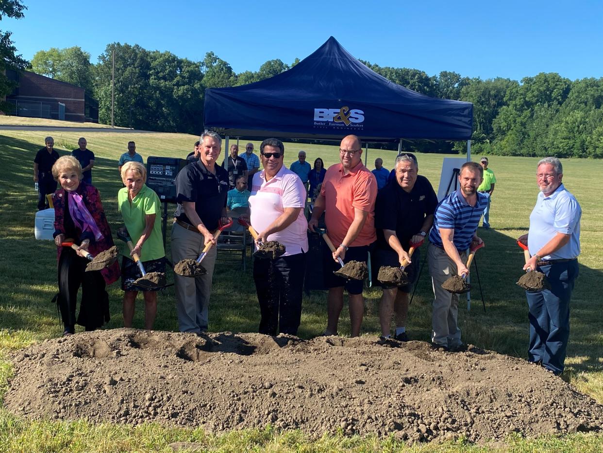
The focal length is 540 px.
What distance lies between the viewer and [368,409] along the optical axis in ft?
11.7

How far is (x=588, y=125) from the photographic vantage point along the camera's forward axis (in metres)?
69.1

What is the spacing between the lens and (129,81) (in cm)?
7219

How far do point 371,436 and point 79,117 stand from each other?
72.0 meters

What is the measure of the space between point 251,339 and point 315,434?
4.76 feet

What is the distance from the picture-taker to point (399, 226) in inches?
198

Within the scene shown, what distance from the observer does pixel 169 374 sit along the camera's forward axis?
12.4 ft

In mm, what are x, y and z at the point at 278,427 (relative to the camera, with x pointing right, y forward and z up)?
(-145, 3408, -1259)

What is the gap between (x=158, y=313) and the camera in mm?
5836

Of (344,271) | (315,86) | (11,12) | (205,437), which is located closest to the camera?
(205,437)

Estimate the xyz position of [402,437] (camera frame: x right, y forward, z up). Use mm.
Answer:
(631, 3389, -1312)

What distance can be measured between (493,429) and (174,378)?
213cm

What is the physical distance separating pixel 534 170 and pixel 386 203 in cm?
4937

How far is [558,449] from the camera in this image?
332 cm

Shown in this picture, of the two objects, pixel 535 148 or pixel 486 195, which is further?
pixel 535 148

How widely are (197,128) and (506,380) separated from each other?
242ft

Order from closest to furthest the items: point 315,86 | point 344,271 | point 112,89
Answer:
point 344,271
point 315,86
point 112,89

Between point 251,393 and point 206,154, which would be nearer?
point 251,393

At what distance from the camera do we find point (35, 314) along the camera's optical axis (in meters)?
5.50

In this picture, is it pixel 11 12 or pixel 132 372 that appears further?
pixel 11 12

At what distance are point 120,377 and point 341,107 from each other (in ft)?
14.4

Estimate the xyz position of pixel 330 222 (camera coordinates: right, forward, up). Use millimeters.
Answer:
(259, 4871, 37)

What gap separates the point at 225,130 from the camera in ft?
31.2
